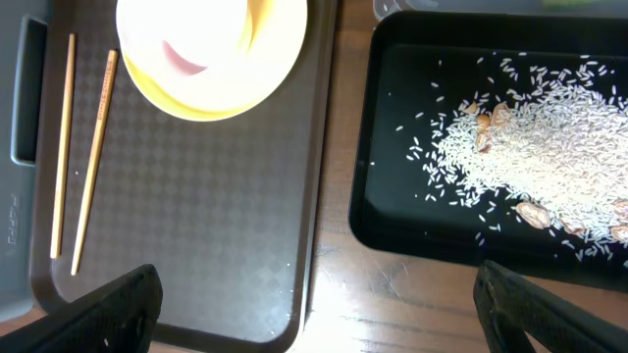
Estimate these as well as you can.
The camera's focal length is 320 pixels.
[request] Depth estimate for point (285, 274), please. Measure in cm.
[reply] roughly 30.0 cm
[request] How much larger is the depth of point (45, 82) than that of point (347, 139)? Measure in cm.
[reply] roughly 4.4 cm
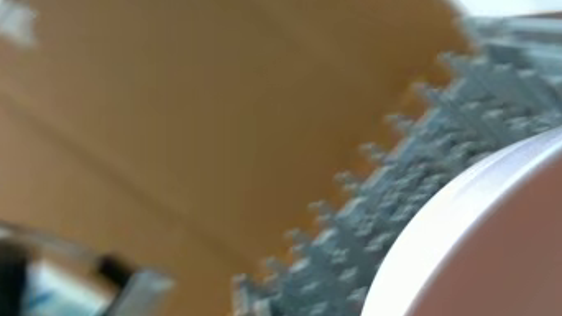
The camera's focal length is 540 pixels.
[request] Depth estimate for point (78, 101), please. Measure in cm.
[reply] roughly 89.2 cm
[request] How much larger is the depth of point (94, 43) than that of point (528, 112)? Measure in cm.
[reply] roughly 32.2 cm
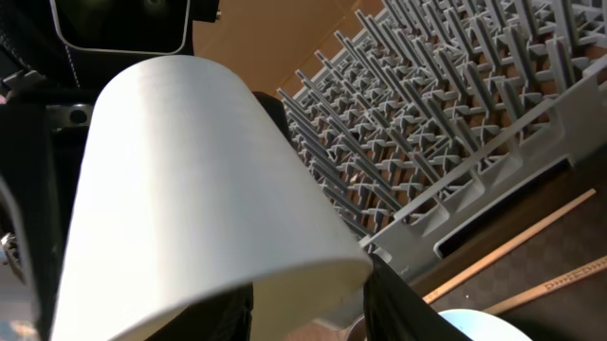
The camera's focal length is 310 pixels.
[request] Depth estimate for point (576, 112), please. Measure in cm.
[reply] roughly 24.9 cm
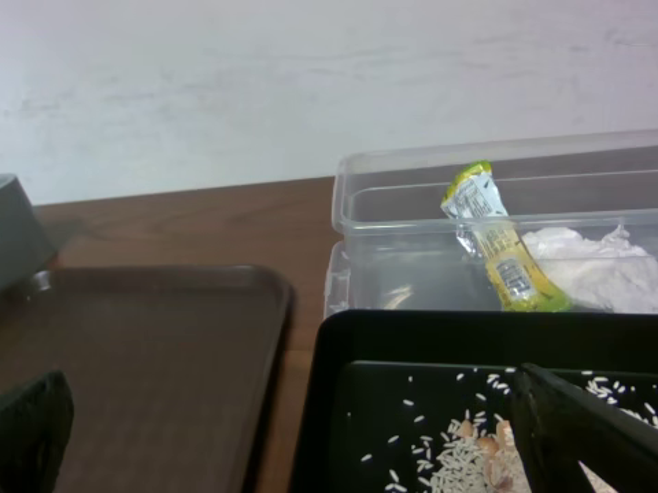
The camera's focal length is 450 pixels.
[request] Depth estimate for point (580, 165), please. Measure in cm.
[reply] roughly 38.5 cm
